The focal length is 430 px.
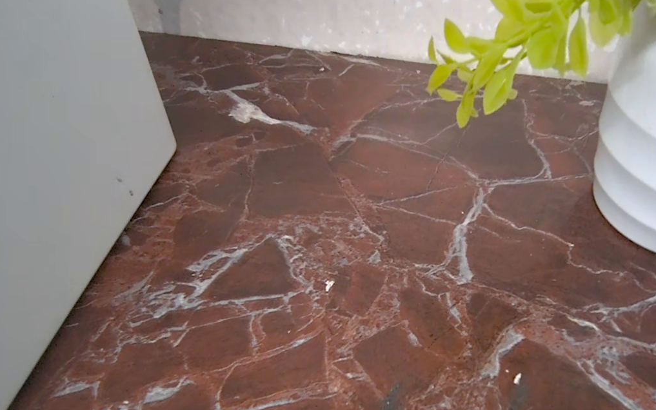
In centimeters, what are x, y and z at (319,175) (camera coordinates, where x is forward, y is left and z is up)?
(28.9, 0.3, 1.6)

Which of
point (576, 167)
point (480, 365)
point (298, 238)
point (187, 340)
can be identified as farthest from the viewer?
point (576, 167)

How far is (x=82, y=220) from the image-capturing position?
0.232m

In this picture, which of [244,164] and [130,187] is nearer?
[130,187]

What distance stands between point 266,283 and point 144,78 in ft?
0.432

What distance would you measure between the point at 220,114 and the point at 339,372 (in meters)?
0.217

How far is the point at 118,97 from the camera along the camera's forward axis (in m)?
0.258

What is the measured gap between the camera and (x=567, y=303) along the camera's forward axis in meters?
0.199

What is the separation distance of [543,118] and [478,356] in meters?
0.209

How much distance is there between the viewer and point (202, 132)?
332mm

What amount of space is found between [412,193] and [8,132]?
18.3 centimetres

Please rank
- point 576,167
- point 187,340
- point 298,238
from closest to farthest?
point 187,340, point 298,238, point 576,167

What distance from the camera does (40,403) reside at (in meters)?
0.198

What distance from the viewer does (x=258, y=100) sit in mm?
358

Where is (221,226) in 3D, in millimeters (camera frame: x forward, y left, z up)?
(263, 56, -13)

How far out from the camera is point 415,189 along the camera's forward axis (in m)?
0.272

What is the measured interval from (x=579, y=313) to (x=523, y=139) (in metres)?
0.144

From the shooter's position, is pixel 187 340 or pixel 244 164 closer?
pixel 187 340

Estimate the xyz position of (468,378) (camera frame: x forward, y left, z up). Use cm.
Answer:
(17.8, -6.2, -7.2)

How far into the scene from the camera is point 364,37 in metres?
0.439

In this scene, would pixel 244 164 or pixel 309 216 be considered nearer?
pixel 309 216

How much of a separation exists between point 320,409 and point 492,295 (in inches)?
3.89

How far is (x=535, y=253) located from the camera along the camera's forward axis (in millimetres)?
225
